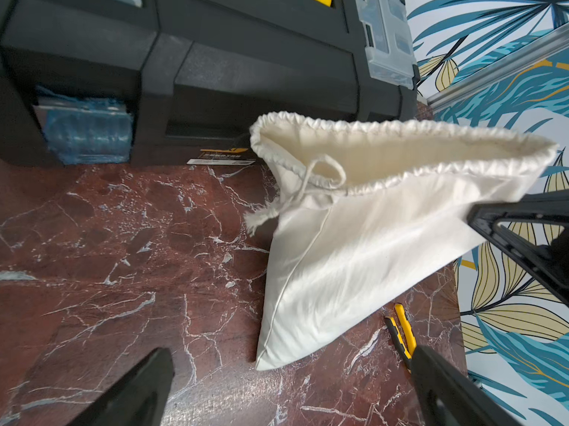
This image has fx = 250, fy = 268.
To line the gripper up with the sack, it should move 9.1 cm to the right and 3.1 cm up.
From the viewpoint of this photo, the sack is 16.5 cm away.
